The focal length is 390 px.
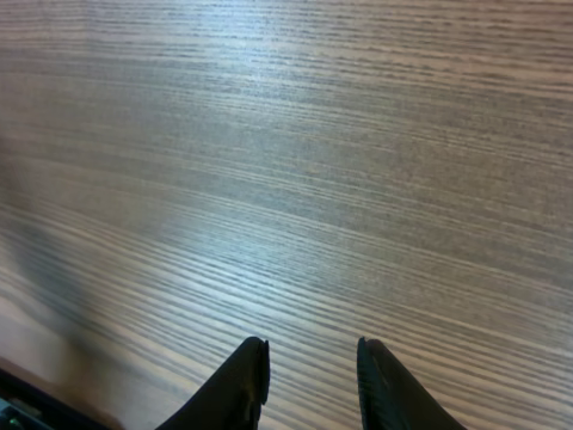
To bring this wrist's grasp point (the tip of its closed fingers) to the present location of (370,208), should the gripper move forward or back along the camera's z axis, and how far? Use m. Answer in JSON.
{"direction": "forward", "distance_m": 0.113}

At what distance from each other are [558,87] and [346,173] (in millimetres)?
103

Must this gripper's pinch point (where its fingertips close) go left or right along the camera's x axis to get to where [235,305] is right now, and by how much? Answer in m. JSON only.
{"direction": "left", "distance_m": 0.041}

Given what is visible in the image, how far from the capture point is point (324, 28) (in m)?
0.192

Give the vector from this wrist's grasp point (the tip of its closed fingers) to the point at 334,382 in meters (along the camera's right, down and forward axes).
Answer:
(0.025, 0.075, 0.156)

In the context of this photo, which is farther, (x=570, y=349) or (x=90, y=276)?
(x=90, y=276)

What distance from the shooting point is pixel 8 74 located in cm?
30.8

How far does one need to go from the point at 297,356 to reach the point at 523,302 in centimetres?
14.2

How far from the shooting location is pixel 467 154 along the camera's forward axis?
17.8 cm

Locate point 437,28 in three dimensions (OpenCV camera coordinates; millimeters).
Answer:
(68, -85, 170)

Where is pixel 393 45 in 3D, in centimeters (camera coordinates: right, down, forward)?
(5.1, -8.0, 18.0)

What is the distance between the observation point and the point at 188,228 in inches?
10.64

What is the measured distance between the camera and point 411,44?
0.176 metres

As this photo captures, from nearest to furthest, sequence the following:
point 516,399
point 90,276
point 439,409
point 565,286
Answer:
point 439,409 → point 565,286 → point 516,399 → point 90,276

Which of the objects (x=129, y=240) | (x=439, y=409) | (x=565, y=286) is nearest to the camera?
(x=439, y=409)

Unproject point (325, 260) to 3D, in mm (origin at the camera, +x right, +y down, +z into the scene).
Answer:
(23, 27, 229)

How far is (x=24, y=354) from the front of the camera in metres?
0.422

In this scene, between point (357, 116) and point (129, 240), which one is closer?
point (357, 116)

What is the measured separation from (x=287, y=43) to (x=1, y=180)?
0.295 m

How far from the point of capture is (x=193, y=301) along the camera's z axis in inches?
11.31

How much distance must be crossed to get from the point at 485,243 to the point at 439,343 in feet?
0.211

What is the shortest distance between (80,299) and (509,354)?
33.4 cm

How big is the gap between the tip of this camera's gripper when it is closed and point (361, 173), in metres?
0.128

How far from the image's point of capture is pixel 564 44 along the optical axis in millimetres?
150

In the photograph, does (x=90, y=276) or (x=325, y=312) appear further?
(x=90, y=276)

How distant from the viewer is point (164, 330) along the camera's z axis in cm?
31.1

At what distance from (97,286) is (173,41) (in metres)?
0.211
